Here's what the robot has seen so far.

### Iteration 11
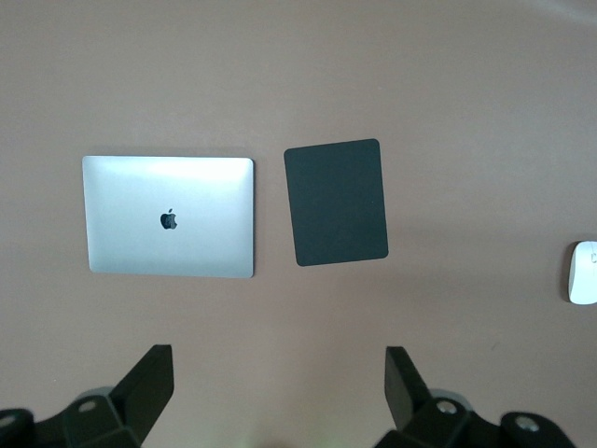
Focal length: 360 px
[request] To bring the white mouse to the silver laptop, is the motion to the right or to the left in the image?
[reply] left

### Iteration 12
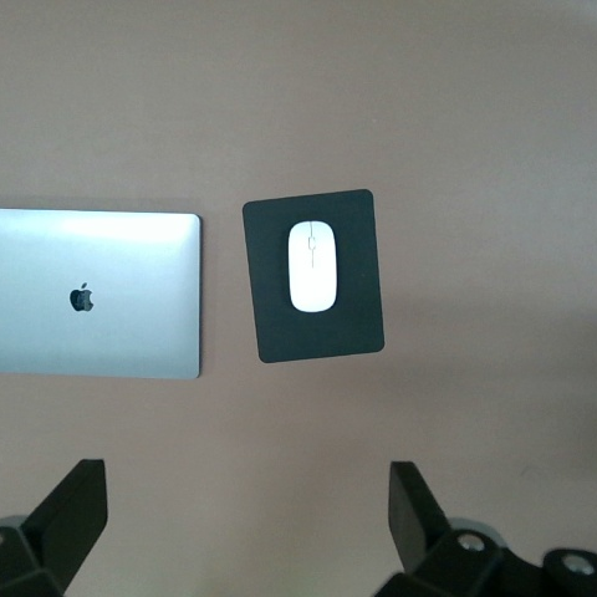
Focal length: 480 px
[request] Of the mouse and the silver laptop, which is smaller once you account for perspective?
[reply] the mouse
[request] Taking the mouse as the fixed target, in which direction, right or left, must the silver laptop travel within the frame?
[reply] right
